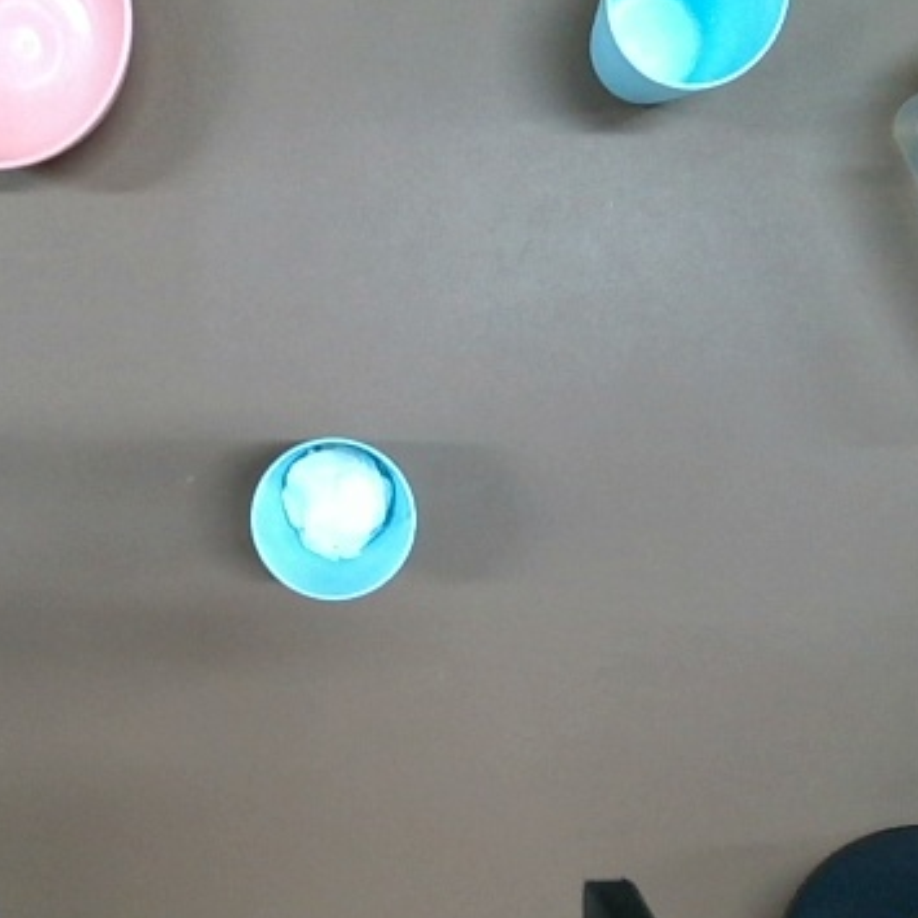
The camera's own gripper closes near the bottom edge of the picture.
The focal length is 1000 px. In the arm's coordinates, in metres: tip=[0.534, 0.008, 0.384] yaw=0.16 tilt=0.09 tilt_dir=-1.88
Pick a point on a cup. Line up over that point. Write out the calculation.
Cup: pixel (290, 528)
Going straight down, the gripper lands at: (358, 509)
Offset right in the image ≈ -0.036 m
Offset up in the image ≈ -0.011 m
Image right, in the arm's axes = (cos(yaw), sin(yaw)) = (cos(0.16), sin(0.16)) = (0.987, 0.159)
Image up, in the arm's axes = (-sin(yaw), cos(yaw)) = (-0.159, 0.987)
Move = offset right × image right + offset up × image up = -0.036 × (0.987, 0.159) + (-0.011) × (-0.159, 0.987) = (-0.034, -0.017) m
New position = tip + move = (0.534, 0.008) + (-0.034, -0.017) = (0.500, -0.009) m
Length of the move = √((-0.034)² + (-0.017)²) = 0.038 m
Lined up before the move (within 0.02 m)? 0.038 ≥ 0.02, so no
